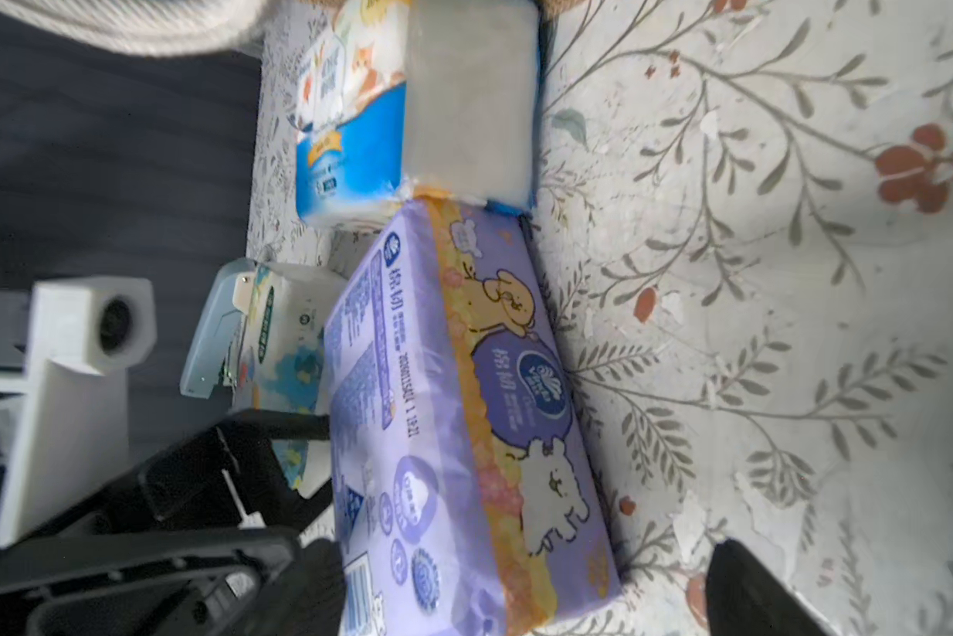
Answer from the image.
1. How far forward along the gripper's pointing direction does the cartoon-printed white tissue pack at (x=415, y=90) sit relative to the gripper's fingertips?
Approx. 0.127 m
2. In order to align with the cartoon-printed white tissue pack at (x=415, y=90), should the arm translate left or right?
Left
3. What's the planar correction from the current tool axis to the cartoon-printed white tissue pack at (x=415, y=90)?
Left by 0.042 m; up by 0.060 m
